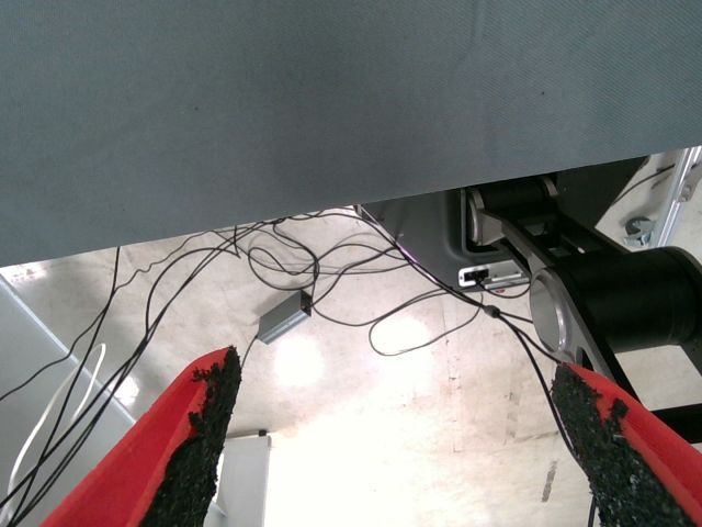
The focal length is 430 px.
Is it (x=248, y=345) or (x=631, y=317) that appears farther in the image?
(x=248, y=345)

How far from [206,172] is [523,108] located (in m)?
0.16

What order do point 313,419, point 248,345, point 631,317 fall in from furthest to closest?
point 313,419 > point 248,345 > point 631,317

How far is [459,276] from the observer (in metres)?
1.02

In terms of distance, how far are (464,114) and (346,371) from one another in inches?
64.19

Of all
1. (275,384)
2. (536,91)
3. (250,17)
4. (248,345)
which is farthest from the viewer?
(275,384)

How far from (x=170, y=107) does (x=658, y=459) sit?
0.672ft

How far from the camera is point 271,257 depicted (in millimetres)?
1353

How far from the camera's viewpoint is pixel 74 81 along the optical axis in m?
0.18

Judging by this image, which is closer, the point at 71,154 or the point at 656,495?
the point at 656,495

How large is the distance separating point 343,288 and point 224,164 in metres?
1.25

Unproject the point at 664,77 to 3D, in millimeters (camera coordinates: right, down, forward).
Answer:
(143, -89, 197)

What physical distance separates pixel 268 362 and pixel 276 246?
0.57 m

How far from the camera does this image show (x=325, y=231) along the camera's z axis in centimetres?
130.1

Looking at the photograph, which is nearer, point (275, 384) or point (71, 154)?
point (71, 154)

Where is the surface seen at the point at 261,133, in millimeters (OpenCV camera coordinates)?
(-45, -63, 198)

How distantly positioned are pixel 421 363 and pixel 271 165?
1.64 metres

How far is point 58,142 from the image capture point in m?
0.19

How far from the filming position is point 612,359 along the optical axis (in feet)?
1.42

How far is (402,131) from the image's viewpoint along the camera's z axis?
204 mm

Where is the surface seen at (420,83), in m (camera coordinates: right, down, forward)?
(0.028, -0.082, 0.191)

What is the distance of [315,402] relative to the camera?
1.88m

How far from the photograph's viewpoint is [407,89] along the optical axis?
19.1 cm
